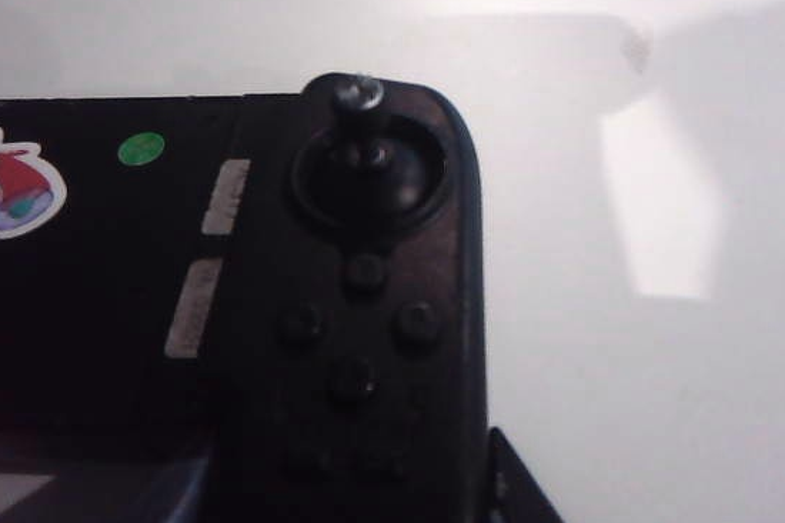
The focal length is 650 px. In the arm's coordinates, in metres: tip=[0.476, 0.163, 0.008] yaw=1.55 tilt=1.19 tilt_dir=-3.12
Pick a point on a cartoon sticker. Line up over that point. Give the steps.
Cartoon sticker: at (4, 190)
Going straight down, the gripper lands at: (350, 435)
Gap right in the picture ≈ -0.079 m
Gap up in the picture ≈ 0.052 m
Picture right, in the arm's axes = (cos(yaw), sin(yaw)) = (cos(1.55), sin(1.55)) = (0.021, 1.000)
Picture up, in the arm's axes = (-sin(yaw), cos(yaw)) = (-1.000, 0.021)
Move = gap right · picture right + gap up · picture up = -0.079 · (0.021, 1.000) + 0.052 · (-1.000, 0.021) = (-0.054, -0.078) m
Goal = tip + move = (0.476, 0.163) + (-0.054, -0.078) = (0.422, 0.085) m
Distance to move = √((-0.054)² + (-0.078)²) = 0.095 m
Lined up before moving (within 0.02 m)? 0.095 ≥ 0.02, so no
